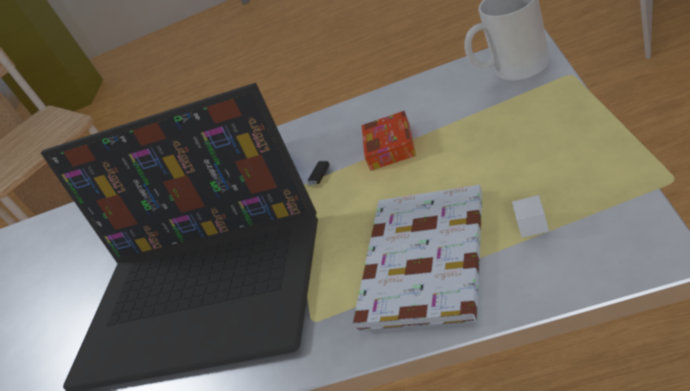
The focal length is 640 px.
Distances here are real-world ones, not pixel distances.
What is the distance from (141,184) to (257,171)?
0.561 feet

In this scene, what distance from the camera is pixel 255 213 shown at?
0.900 metres

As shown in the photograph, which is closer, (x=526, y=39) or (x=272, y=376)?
(x=272, y=376)

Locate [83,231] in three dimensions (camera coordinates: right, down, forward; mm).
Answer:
(-454, 63, 1117)

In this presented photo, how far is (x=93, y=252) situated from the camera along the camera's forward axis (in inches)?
41.51

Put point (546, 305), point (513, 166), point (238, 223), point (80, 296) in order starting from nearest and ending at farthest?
point (546, 305)
point (513, 166)
point (238, 223)
point (80, 296)

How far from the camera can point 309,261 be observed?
0.827 meters

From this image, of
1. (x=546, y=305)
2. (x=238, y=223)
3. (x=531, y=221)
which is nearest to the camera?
(x=546, y=305)

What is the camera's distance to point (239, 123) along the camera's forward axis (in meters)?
0.824

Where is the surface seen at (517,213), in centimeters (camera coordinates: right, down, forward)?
(19.4, 2.0, 72.3)

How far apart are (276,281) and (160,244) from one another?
0.233 metres

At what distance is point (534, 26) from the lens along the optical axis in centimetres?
91.9

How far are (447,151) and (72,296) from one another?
60.9cm

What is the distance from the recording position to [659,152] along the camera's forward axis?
1.808 metres

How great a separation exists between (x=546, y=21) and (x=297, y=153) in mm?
1838

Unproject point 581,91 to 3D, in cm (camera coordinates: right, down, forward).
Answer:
(32.7, -14.4, 89.0)

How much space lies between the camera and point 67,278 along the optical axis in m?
1.027

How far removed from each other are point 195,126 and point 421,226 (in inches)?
12.48

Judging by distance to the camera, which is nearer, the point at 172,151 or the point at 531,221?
the point at 531,221

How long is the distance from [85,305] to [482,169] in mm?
611

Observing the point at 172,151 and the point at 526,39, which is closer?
the point at 172,151

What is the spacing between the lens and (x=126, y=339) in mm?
844

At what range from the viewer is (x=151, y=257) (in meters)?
0.961
